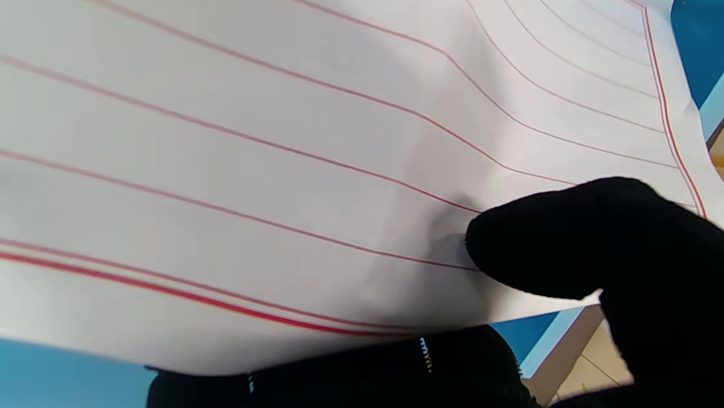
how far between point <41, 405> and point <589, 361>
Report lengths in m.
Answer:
Approximately 0.458 m
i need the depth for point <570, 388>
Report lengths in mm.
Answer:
Approximately 393 mm
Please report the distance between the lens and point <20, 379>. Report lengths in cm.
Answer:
Approximately 9.9 cm
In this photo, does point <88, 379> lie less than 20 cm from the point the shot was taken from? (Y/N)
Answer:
Y
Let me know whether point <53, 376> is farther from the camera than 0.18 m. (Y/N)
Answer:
N
